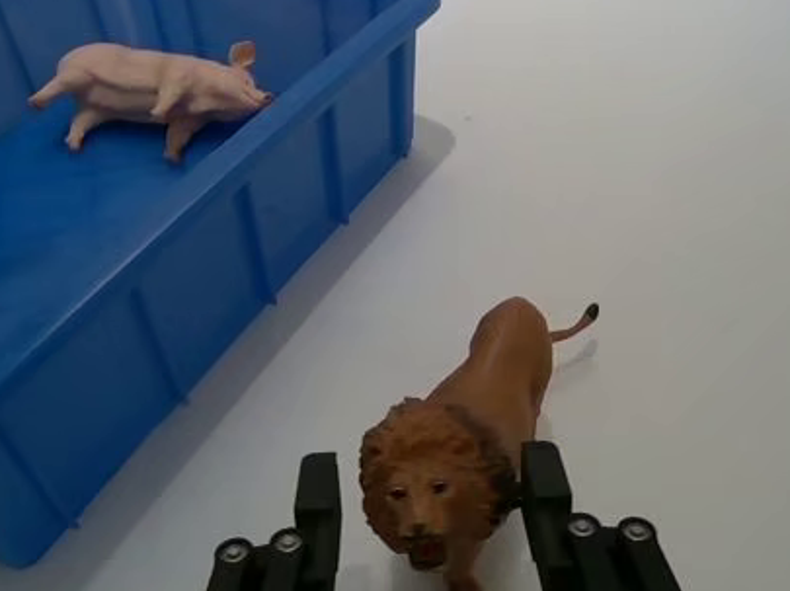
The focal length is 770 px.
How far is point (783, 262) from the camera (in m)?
0.282
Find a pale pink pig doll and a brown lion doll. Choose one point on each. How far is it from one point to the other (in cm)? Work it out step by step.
Pale pink pig doll: at (158, 86), depth ≈ 31.6 cm
Brown lion doll: at (480, 387), depth ≈ 18.4 cm
Offset across the image ≈ 15.9 cm
Depth offset = 31.6 − 18.4 = 13.2 cm
Distance = √(offset across the image² + depth offset²) = √(15.9² + 13.2²) = 20.7 cm
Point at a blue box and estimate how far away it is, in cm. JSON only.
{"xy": [82, 396], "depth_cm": 19.4}
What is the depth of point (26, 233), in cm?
29.2
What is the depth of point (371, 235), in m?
0.292
